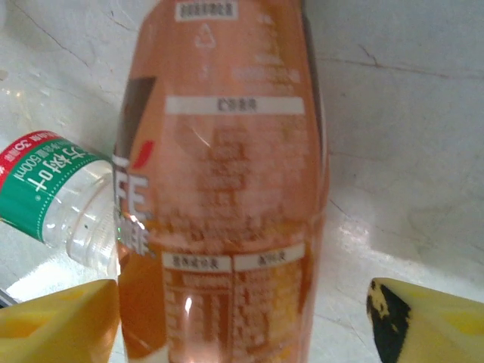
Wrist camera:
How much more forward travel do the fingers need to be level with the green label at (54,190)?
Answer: ~2.7 centimetres
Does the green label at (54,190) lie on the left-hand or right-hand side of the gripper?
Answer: Left
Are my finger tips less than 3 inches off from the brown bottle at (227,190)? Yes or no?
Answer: Yes
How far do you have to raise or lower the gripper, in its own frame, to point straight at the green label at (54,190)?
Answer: Up 2.3 centimetres
